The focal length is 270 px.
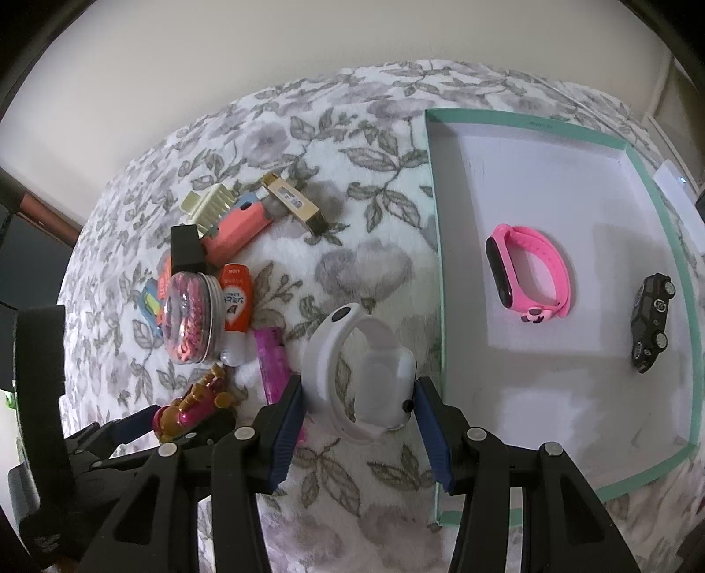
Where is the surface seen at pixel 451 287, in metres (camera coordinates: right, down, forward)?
(0.058, -0.014, 0.161)

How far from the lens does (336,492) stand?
0.143 metres

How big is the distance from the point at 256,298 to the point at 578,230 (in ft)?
0.829

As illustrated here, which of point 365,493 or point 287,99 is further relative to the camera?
point 287,99

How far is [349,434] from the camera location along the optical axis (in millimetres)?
104

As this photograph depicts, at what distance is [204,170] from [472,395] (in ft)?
1.233

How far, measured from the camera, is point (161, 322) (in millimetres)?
177

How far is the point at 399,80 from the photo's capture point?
0.246 m

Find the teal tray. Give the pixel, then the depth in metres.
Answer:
(520, 120), 0.162 metres

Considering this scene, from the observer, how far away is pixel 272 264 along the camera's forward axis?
0.663 feet

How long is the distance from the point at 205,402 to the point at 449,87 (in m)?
0.395

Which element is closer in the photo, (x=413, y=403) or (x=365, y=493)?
(x=413, y=403)

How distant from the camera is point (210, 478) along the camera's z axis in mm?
61

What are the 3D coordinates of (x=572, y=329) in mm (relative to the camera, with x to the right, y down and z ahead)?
(137, 12, 133)

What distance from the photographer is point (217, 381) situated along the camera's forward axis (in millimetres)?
176

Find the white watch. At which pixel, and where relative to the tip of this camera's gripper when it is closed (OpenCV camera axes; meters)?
(361, 375), offset (0.001, -0.005, -0.001)

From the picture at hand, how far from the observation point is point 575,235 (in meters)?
0.147

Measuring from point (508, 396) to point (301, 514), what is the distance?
0.502ft

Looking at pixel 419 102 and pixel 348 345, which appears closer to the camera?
pixel 348 345
